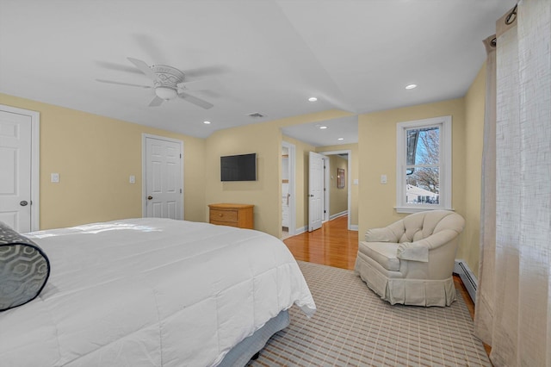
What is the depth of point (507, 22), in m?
1.38
